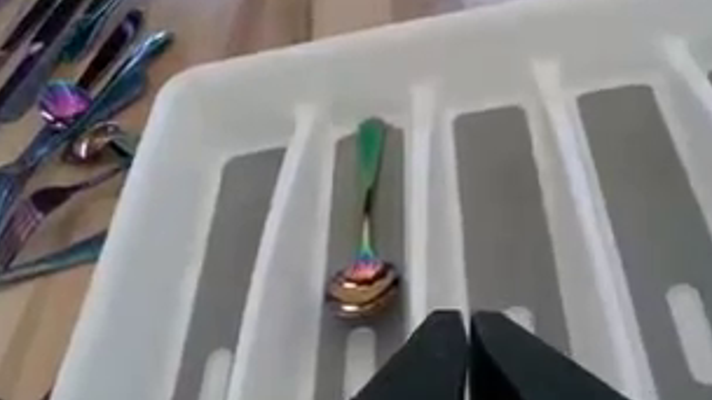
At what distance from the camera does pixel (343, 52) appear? Approximately 37.8cm
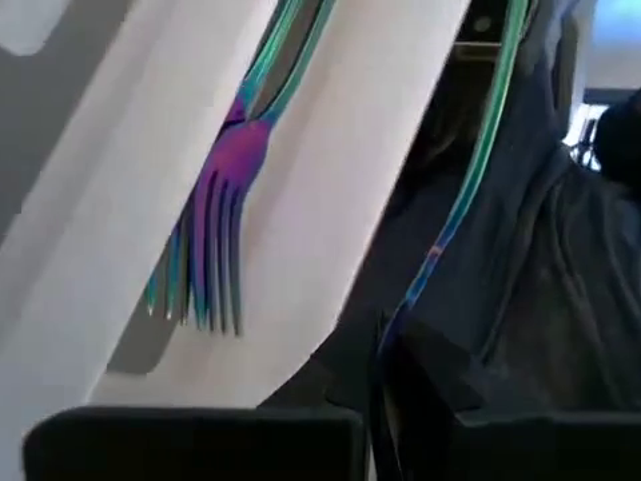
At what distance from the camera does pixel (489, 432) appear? Approximately 4.1cm
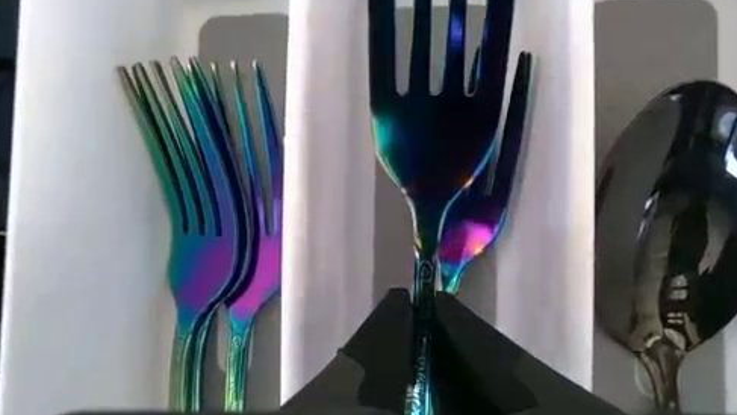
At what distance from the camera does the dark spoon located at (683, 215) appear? Approximately 11.0cm
